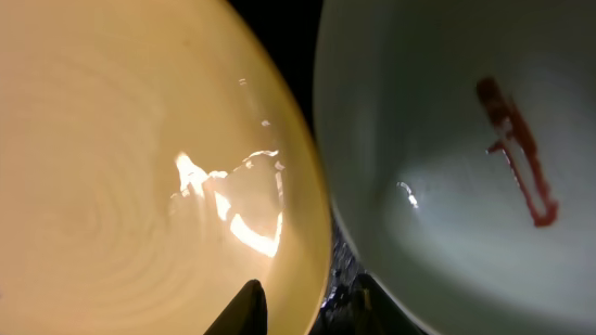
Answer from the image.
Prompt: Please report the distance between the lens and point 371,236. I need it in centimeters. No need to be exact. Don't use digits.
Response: Eleven centimetres

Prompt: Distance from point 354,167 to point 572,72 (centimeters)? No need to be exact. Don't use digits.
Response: Six centimetres

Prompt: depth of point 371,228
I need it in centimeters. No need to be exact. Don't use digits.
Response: Eleven centimetres

